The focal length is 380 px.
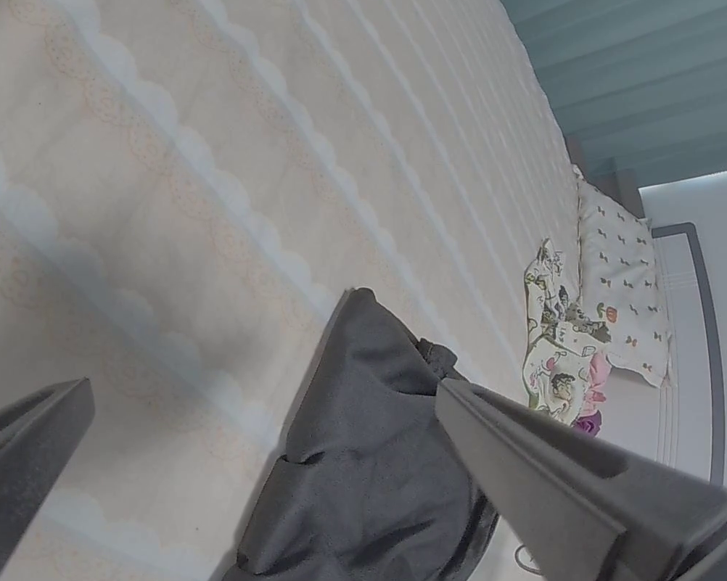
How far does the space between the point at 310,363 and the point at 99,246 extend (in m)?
0.13

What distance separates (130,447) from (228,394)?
0.05 meters

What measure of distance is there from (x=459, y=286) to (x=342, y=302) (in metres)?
0.18

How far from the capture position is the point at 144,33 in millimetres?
129

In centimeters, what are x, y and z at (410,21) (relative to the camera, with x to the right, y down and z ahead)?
(6.9, -29.6, 36.5)

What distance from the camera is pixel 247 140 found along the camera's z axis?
181mm

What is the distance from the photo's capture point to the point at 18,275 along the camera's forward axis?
9.6 cm

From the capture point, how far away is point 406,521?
0.27m

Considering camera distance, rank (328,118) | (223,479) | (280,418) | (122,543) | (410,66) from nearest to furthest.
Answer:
(122,543) < (223,479) < (280,418) < (328,118) < (410,66)

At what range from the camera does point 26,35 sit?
0.281 feet

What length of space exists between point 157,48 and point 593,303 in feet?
4.06

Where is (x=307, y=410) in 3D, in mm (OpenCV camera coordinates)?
(-28, 64, 201)

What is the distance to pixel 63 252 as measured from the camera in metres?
0.11

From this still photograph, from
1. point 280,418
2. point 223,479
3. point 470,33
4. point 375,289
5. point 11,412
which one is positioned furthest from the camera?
point 470,33

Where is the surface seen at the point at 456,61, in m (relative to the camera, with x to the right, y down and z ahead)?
(0.145, -0.307, 0.469)

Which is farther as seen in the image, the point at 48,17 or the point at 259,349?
the point at 259,349

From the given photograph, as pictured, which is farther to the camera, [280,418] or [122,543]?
[280,418]

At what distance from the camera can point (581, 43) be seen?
1.22 metres

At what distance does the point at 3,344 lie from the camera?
0.304 ft

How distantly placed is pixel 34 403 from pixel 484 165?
52.2cm

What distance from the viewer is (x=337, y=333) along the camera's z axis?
22.0cm
